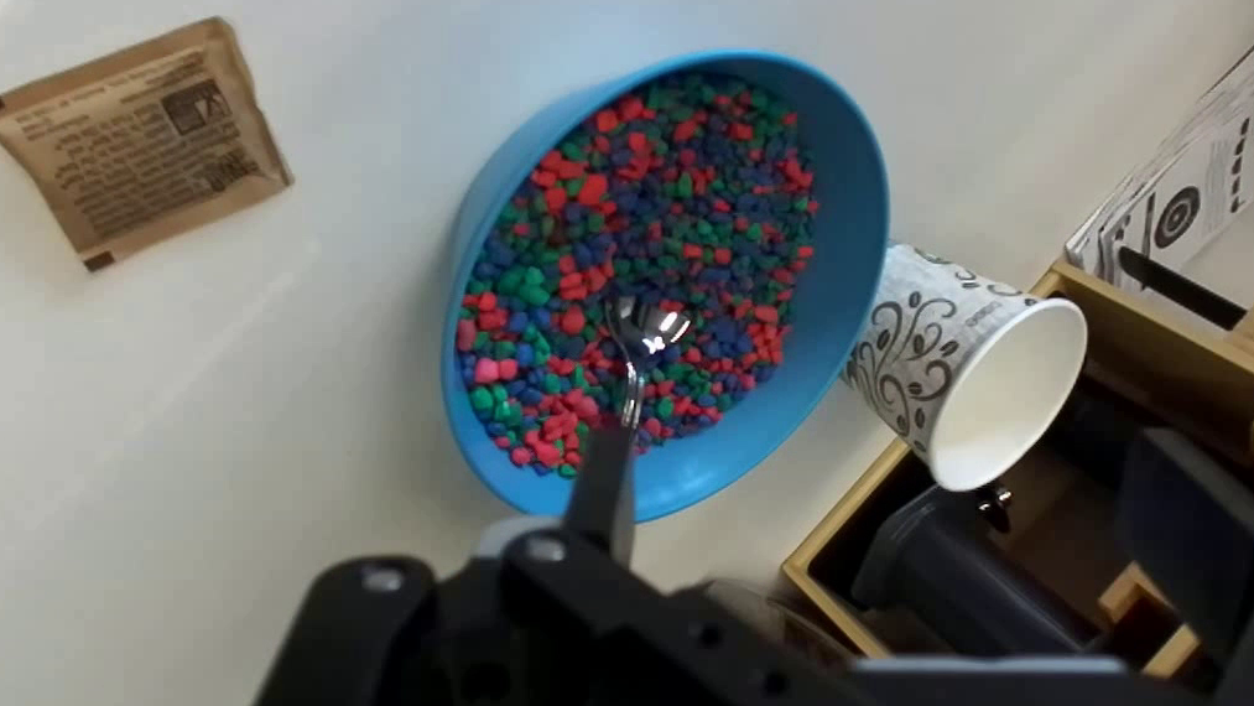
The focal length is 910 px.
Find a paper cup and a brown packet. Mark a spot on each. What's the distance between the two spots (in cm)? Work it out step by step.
Paper cup: pixel (914, 341), depth ≈ 35.9 cm
Brown packet: pixel (146, 141), depth ≈ 24.1 cm
Difference across the image ≈ 23.5 cm
Depth difference = 35.9 − 24.1 = 11.8 cm
Total distance = √(difference across the image² + depth difference²) = √(23.5² + 11.8²) = 26.3 cm
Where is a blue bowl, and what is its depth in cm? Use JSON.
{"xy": [828, 162], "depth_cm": 33.1}
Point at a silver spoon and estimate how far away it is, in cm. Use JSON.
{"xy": [650, 323], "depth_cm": 33.4}
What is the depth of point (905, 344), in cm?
36.2
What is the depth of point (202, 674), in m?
0.347
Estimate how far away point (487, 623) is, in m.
0.111
